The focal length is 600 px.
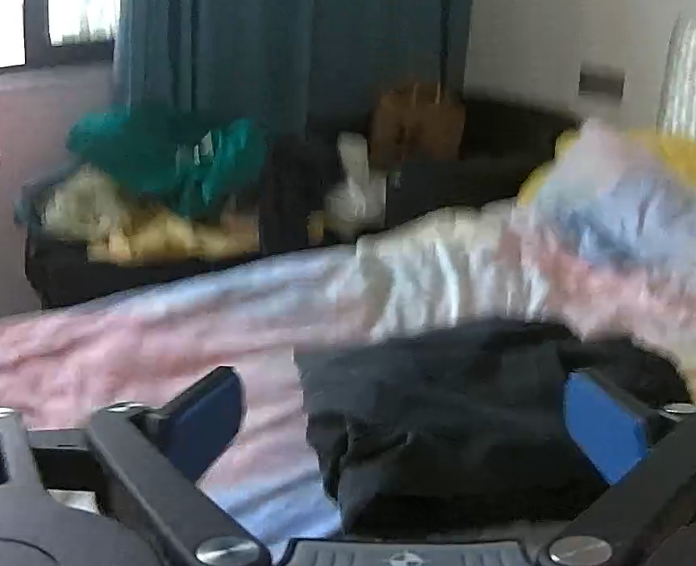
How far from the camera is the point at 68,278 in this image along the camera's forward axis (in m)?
1.419

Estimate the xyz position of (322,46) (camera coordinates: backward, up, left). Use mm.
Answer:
(-2020, 823, 102)

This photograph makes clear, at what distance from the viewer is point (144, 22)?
1.710 m

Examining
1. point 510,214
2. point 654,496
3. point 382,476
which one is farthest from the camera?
point 510,214

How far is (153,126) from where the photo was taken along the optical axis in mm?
1771

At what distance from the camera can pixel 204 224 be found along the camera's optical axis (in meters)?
1.627

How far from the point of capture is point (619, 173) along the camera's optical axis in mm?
1190

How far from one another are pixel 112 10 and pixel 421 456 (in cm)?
196.1

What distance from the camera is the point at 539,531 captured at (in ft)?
1.729

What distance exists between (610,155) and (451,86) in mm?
1226

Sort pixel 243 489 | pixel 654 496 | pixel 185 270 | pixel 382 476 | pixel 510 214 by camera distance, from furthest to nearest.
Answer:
pixel 185 270 → pixel 510 214 → pixel 243 489 → pixel 382 476 → pixel 654 496

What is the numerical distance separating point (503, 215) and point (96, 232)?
3.518ft

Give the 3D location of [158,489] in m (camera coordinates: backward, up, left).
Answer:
(-0.080, -0.029, 0.027)

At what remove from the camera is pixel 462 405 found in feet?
1.794

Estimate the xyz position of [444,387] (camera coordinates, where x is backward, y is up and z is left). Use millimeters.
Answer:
(-597, -105, -95)

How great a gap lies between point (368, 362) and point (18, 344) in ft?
1.638

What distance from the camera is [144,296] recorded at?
0.892 metres

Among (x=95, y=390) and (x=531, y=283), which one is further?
(x=531, y=283)

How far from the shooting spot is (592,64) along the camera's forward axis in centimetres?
175.4

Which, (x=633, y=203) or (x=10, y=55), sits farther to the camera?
(x=10, y=55)

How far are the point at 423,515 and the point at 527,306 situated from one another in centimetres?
51.5

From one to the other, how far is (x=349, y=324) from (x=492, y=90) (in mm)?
1641

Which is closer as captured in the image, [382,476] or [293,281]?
[382,476]
